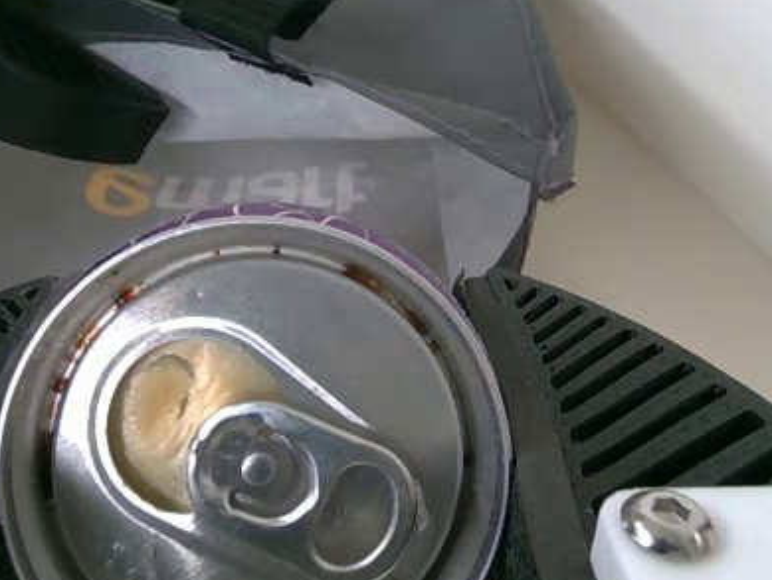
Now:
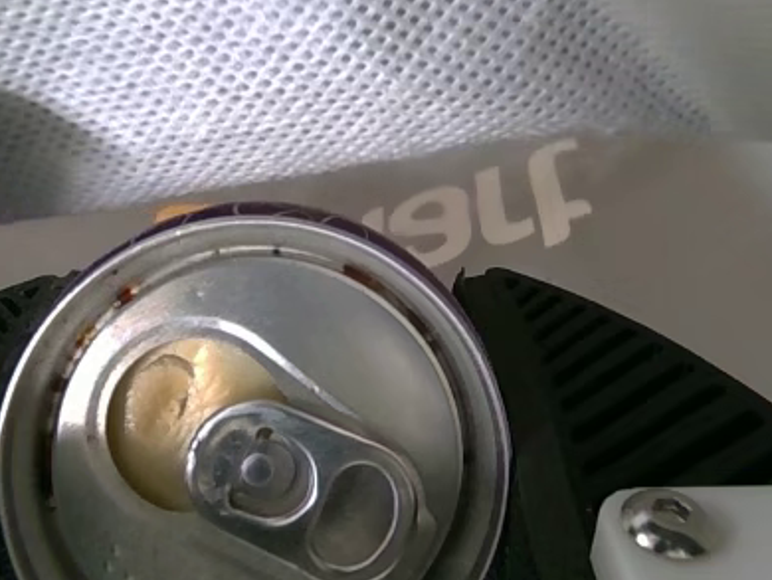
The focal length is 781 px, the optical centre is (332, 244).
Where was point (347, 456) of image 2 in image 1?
moved
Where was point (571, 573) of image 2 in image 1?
on the gripper
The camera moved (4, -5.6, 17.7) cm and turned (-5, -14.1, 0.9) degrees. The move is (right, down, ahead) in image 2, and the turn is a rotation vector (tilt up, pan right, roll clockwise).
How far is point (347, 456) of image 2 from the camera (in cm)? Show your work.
Same point in image 1: it moved, so can't triangulate
Depth: about 8.2 cm
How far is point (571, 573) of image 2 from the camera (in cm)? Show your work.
Same point in image 1: it moves with the camera, so can't triangulate
Depth: about 6.6 cm
